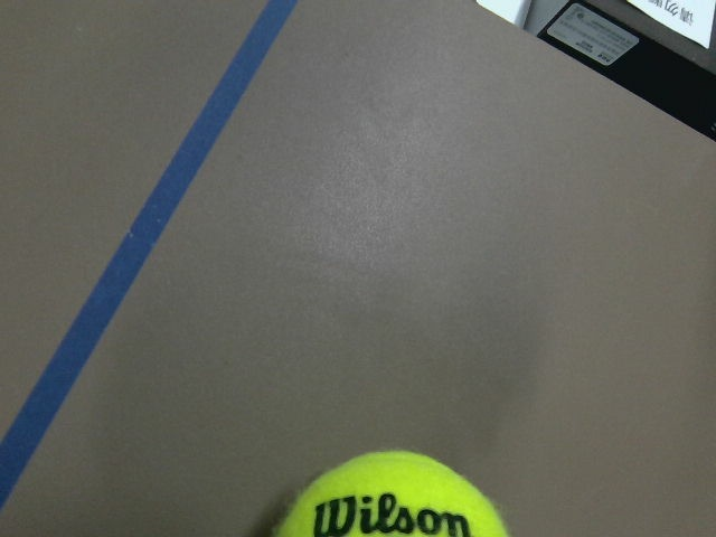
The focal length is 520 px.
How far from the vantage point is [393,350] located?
0.20 meters

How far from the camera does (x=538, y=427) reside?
208mm

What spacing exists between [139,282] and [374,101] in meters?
0.12

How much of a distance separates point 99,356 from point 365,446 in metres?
0.10

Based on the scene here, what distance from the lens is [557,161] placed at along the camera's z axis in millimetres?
238

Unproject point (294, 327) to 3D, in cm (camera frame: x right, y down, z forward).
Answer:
(-2.4, 2.3, 19.1)

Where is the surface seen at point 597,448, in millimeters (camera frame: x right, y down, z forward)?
(99, 75, 213)

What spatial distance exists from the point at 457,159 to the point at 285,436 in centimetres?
13.4

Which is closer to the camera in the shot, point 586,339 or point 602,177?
point 586,339

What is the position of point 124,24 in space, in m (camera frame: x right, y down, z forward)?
(-0.090, -0.094, 0.199)

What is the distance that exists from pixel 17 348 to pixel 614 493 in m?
0.23

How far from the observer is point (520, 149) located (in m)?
0.23

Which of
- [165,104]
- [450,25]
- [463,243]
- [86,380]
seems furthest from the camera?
[450,25]

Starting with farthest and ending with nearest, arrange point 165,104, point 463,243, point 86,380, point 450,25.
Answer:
1. point 450,25
2. point 463,243
3. point 165,104
4. point 86,380

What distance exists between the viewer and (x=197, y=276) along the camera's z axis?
186 millimetres

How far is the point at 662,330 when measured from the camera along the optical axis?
234 millimetres

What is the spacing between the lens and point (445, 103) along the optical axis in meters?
0.23

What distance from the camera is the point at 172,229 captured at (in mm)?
187

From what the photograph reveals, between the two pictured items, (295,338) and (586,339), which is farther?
(586,339)

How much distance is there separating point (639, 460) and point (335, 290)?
0.15 meters

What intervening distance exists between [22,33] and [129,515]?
17.4cm

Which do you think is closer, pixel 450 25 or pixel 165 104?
pixel 165 104

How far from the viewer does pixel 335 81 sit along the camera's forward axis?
0.22m
